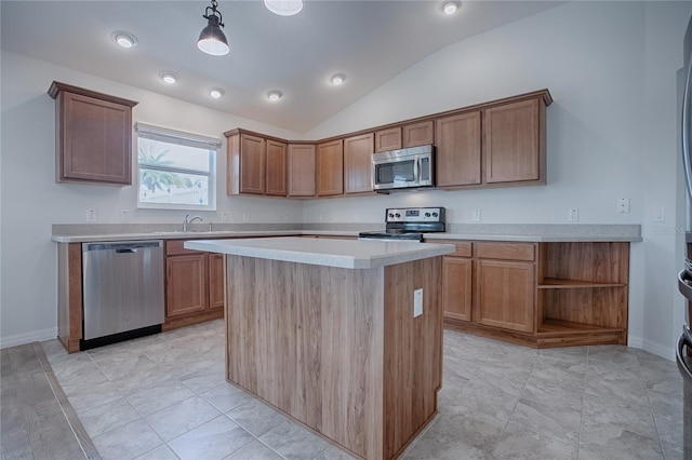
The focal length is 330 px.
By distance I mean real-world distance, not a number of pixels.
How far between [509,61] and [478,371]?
10.5 ft

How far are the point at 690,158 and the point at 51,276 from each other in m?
4.48

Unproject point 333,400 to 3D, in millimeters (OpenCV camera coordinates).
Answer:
(-61, 833, 1596)

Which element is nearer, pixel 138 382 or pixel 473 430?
pixel 473 430

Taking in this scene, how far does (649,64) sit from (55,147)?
540cm

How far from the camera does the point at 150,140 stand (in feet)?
12.6

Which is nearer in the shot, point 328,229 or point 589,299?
point 589,299

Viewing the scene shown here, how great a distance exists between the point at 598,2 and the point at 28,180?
5.51 m

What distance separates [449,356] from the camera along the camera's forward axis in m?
2.70

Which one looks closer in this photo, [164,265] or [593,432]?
[593,432]

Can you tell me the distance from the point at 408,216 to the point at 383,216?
0.46m

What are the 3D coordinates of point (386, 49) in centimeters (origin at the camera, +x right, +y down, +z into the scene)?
(47, -212, 382)

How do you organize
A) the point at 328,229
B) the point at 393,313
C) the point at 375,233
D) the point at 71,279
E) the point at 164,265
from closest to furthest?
the point at 393,313 → the point at 71,279 → the point at 164,265 → the point at 375,233 → the point at 328,229

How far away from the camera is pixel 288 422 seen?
1791 mm

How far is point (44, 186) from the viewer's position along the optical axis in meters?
3.07

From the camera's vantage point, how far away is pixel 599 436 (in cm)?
166

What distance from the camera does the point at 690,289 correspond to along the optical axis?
869mm

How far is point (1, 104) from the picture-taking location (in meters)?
2.87

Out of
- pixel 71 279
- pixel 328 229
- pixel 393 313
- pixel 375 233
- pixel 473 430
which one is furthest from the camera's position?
pixel 328 229

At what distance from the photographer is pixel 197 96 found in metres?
4.04

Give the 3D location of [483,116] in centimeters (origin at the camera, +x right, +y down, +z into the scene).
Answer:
(143, -119, 339)

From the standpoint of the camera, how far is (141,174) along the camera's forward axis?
12.3ft

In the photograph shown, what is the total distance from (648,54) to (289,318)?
3.67 meters
